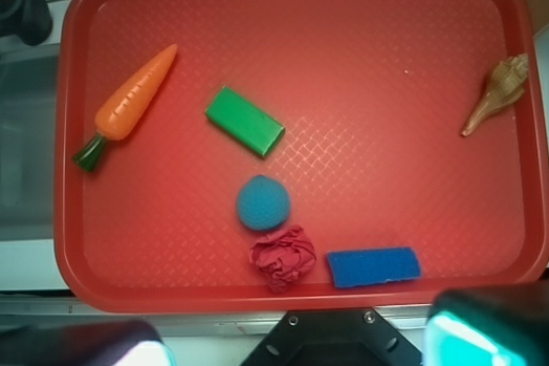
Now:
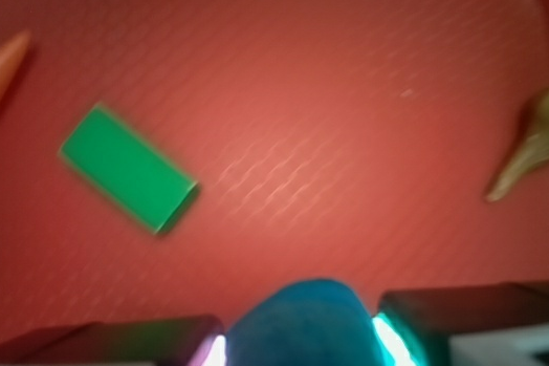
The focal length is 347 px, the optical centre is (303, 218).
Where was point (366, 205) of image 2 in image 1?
[383, 140]
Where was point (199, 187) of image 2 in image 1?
[284, 130]
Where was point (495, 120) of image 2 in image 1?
[465, 85]
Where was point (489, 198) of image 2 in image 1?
[462, 134]
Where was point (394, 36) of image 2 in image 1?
[397, 36]
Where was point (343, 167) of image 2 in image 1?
[368, 117]
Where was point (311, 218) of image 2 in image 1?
[350, 148]
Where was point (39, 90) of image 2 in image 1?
[183, 78]
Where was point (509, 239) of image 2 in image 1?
[477, 160]
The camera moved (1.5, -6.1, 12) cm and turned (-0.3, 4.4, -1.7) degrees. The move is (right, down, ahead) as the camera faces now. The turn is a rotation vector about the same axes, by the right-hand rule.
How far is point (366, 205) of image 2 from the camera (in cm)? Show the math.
In image 1: (383, 140)
Lens distortion: small
With the camera's turn undone = (383, 140) rotated by (0.3, -4.4, 1.7) degrees = (358, 141)
Shift in y = 141 − 205 = -64 px
Pixels from centre = 141 − 218 = -77 px
Depth = (focal length × move down − pixels from centre × move ahead) / shift = (347 × (-6.1) − (-77) × 12) / (-64) = (-2116.7 − (-924)) / (-64) = -1192.7 / (-64) = 18.6 cm
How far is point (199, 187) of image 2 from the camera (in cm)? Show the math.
In image 1: (284, 130)
Lens distortion: small
With the camera's turn undone = (284, 130) rotated by (0.3, -4.4, 1.7) degrees = (260, 127)
Shift in x = 260 − 199 = 61 px
Pixels from centre = 260 − 303 = -43 px
Depth = (focal length × move right − pixels from centre × move ahead) / shift = (347 × 1.5 − (-43) × 12) / 61 = (520.5 − (-516)) / 61 = 1036.5 / 61 = 17.0 cm
